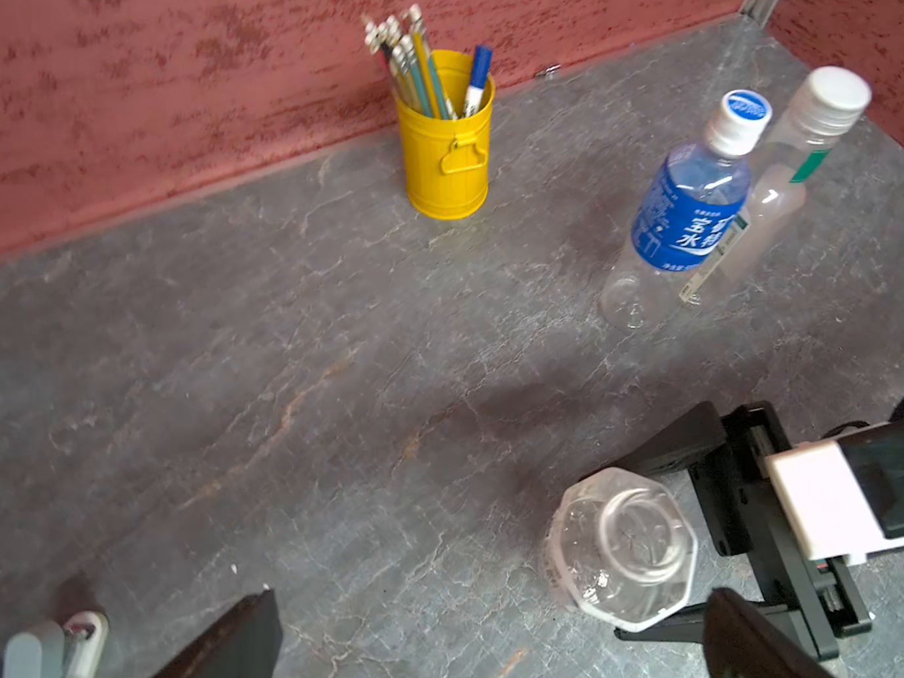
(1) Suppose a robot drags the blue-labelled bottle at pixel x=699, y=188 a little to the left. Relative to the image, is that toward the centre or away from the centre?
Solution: toward the centre
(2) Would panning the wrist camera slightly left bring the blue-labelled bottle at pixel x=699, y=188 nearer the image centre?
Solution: no
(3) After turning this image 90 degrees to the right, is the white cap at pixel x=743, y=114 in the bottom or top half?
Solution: bottom
